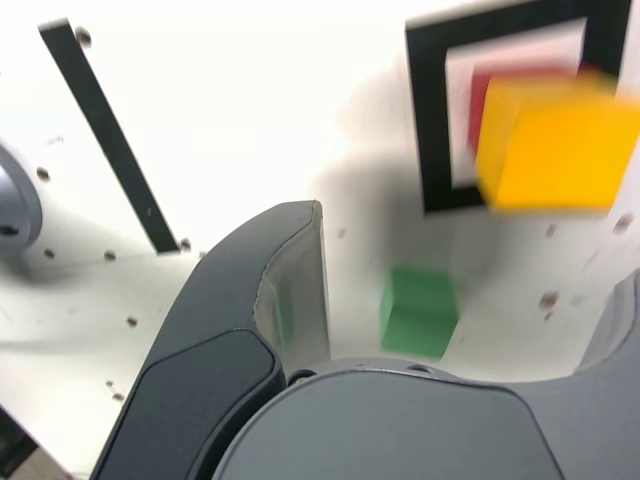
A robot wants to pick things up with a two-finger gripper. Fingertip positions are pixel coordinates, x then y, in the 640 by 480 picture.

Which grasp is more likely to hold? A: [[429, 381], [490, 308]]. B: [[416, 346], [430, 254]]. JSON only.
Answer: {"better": "B", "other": "misses"}

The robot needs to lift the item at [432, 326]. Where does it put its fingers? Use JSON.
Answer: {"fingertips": [[368, 295], [460, 309]]}

